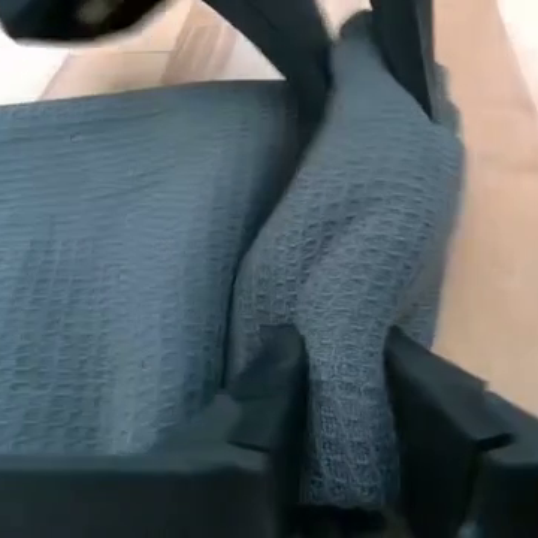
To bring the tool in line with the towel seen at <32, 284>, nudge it left.
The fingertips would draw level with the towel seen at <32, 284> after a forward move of 1 inch.
